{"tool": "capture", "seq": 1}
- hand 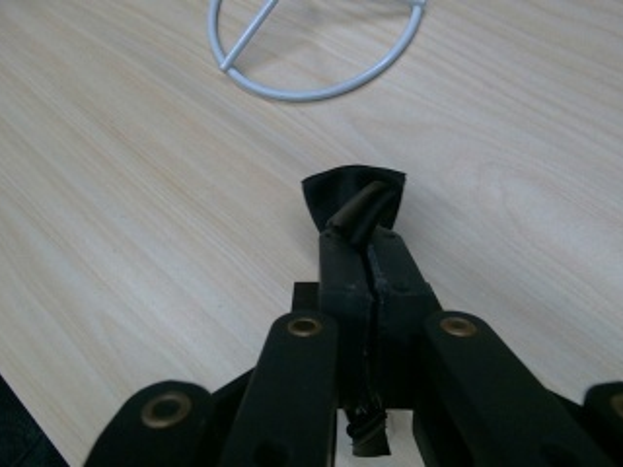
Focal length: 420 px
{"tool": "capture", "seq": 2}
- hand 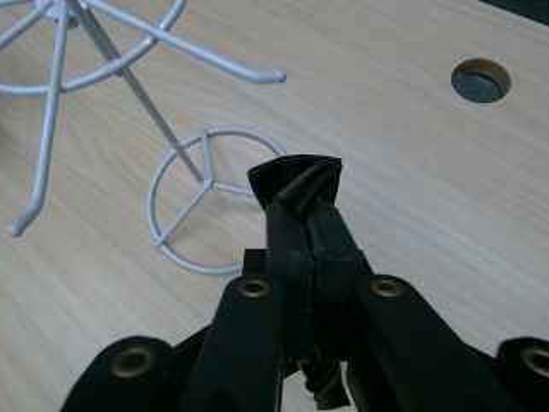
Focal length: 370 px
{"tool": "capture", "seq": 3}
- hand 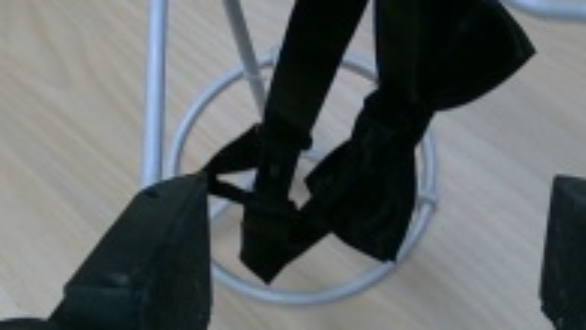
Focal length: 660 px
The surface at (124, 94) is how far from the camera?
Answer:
around 14.3 inches
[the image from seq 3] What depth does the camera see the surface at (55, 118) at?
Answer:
around 14.3 inches
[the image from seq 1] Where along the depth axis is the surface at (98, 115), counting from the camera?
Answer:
around 11.0 inches
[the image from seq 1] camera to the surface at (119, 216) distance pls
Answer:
around 10.0 inches
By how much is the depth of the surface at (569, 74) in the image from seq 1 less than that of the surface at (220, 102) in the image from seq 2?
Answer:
5.9 inches
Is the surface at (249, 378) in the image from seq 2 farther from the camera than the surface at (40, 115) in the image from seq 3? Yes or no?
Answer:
no
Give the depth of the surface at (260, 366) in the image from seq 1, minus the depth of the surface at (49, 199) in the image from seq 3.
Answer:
-11.0 inches
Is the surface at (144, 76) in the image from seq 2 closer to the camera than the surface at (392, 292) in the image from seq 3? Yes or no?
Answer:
no
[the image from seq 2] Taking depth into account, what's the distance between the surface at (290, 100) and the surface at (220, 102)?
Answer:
around 2.8 inches
